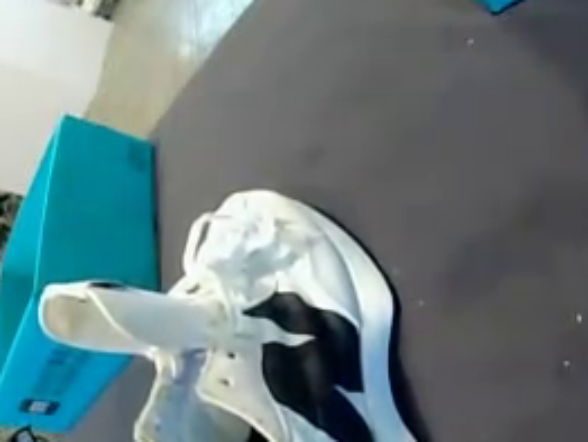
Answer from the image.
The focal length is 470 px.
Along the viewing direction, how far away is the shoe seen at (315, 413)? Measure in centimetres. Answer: It's 18.5 centimetres away.
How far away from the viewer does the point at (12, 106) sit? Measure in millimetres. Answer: Close to 4905 millimetres.
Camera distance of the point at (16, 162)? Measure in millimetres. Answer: Close to 5468 millimetres.
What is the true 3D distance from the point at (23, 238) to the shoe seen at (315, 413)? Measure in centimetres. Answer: Roughly 70.0 centimetres in a straight line.
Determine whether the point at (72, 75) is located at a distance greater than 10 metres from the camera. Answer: no
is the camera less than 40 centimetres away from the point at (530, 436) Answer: yes
